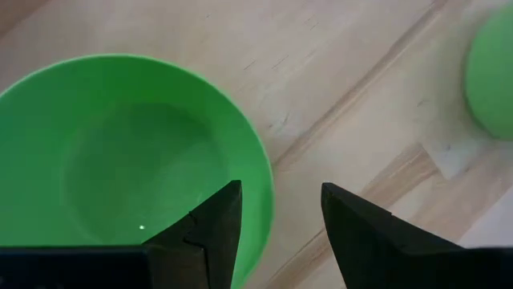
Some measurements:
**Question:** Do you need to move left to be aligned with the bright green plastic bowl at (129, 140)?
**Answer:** yes

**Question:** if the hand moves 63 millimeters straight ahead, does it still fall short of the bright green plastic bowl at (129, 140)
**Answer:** no

